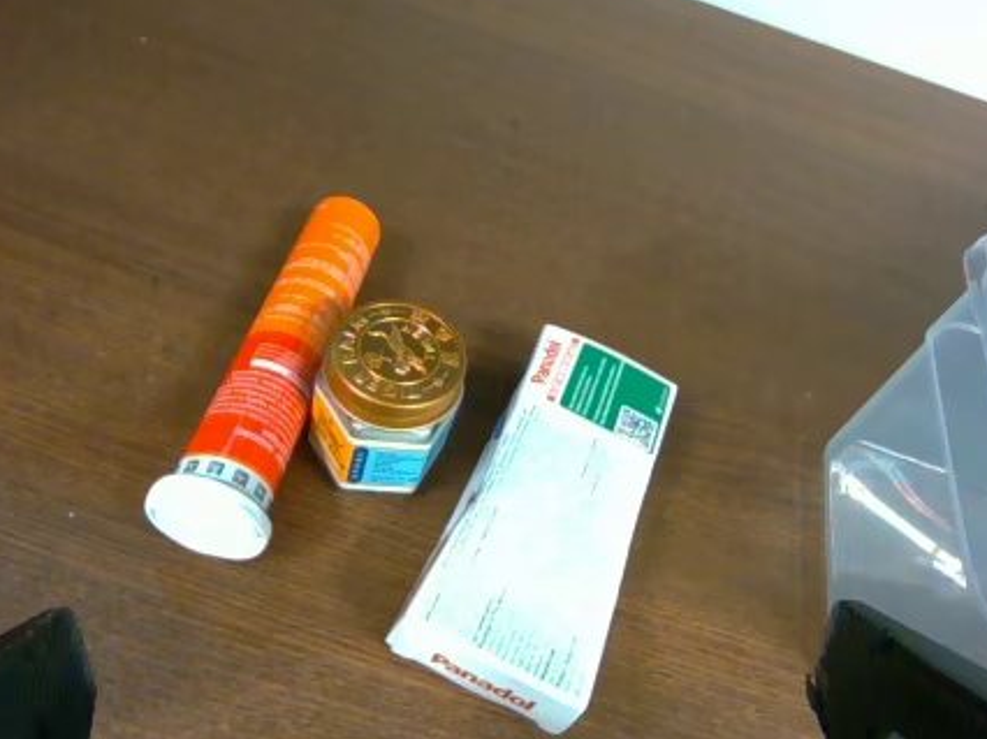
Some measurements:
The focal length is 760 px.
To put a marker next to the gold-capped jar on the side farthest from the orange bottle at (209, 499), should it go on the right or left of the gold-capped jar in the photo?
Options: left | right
right
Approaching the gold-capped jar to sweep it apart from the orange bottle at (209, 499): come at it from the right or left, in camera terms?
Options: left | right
left
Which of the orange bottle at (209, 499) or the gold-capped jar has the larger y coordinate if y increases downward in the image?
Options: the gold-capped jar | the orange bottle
the orange bottle
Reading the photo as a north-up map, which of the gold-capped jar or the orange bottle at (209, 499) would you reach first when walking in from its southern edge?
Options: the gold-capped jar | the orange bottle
the orange bottle
